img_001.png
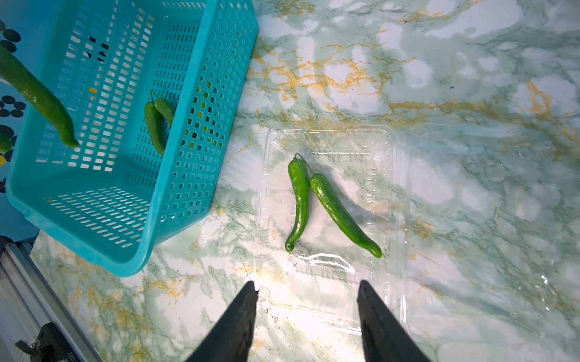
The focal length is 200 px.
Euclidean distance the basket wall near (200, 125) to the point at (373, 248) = 223 mm
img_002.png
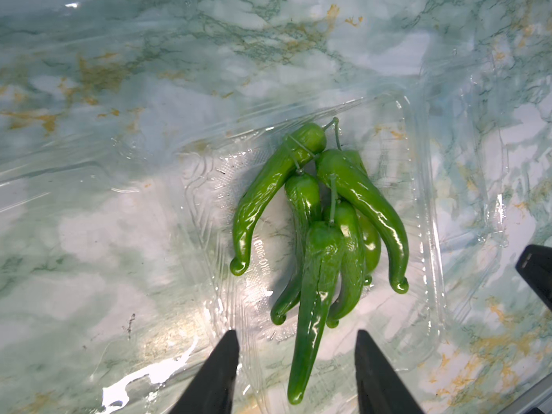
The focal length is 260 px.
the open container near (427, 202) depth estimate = 220 mm
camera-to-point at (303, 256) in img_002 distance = 164 mm
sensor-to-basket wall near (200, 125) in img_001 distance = 222 mm
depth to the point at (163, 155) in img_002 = 155 mm
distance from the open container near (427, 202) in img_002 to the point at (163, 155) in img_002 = 208 mm
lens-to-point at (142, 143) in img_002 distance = 151 mm
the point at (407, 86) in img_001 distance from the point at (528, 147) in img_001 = 127 mm
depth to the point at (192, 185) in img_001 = 235 mm
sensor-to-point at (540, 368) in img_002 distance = 327 mm
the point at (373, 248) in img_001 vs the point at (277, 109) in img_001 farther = the point at (277, 109) in img_001
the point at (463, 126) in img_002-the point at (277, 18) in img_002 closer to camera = the point at (277, 18) in img_002
